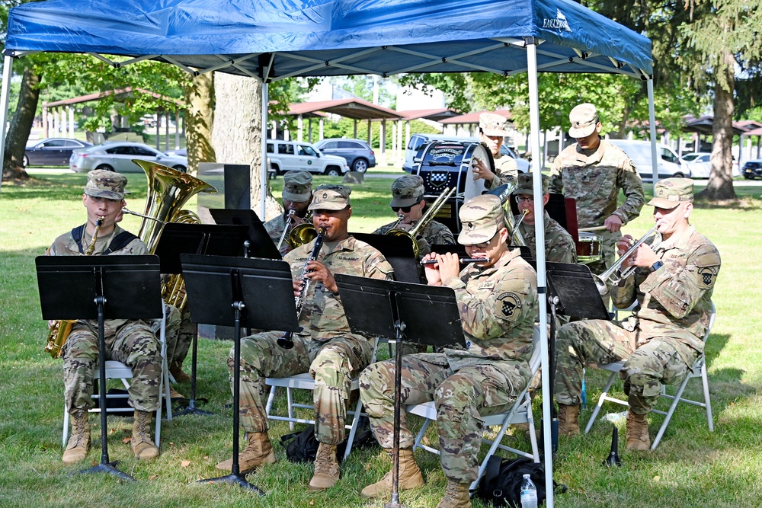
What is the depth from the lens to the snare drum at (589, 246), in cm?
693.0
